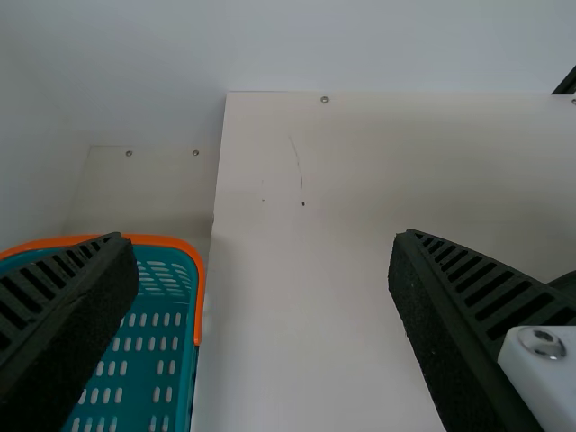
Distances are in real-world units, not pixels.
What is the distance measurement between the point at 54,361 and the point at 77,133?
2.435ft

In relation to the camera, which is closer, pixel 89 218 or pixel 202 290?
pixel 202 290

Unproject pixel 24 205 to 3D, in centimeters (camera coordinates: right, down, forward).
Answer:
(-42.4, -0.8, 55.9)

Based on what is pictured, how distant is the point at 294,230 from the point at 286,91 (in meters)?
0.266

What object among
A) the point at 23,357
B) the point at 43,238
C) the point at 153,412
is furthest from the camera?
the point at 43,238

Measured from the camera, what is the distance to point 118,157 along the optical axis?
2.363ft

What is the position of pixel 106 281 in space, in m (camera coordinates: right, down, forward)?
(-0.050, 0.019, 0.095)

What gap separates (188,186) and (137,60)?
9.36 inches

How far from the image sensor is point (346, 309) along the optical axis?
435mm

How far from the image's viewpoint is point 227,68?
56.8 centimetres

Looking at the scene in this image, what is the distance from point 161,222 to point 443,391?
0.631 m

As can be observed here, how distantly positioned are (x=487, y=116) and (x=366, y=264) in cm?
34.7

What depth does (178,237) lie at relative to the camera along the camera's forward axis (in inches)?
25.05

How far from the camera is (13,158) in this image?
1.762ft

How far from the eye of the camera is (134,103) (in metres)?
0.631

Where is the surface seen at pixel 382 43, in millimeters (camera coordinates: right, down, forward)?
(143, -252, 528)

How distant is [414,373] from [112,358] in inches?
16.88

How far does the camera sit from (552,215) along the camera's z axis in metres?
0.498

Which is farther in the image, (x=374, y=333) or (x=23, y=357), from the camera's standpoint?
(x=374, y=333)

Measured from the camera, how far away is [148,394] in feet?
1.625

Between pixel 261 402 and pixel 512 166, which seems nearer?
pixel 261 402

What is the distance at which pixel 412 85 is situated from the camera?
23.49 inches

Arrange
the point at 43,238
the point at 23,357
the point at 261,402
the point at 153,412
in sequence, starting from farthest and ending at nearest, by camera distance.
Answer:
the point at 43,238, the point at 153,412, the point at 261,402, the point at 23,357
